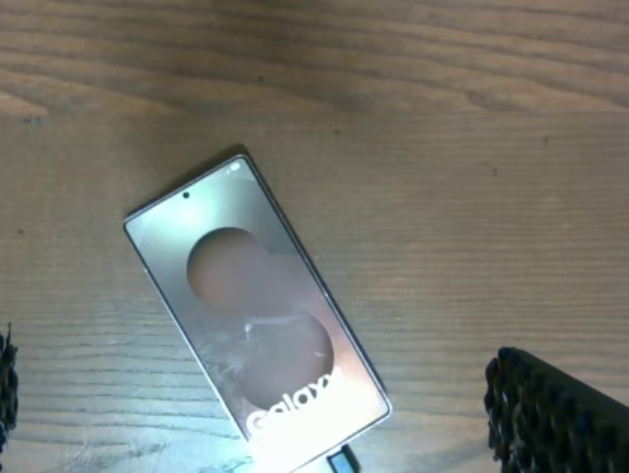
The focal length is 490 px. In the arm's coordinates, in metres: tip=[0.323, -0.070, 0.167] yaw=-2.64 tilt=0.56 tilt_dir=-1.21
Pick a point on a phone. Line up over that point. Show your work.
Phone: at (240, 285)
Going straight down, the gripper lands at: (232, 295)
Gap right in the picture ≈ 0.004 m
Gap up in the picture ≈ 0.005 m
Picture right, in the arm's axes = (cos(yaw), sin(yaw)) = (cos(-2.64), sin(-2.64)) = (-0.877, -0.481)
Picture up, in the arm's axes = (-sin(yaw), cos(yaw)) = (0.481, -0.877)
Move = gap right * picture right + gap up * picture up = 0.004 * (-0.877, -0.481) + 0.005 * (0.481, -0.877) = (-0.001, -0.006) m
Target = tip + move = (0.323, -0.070) + (-0.001, -0.006) = (0.322, -0.076) m
Distance to move = sqrt((-0.001)^2 + (-0.006)^2) = 0.006 m
Already lined up (within 0.02 m)? 0.006 < 0.02, so yes
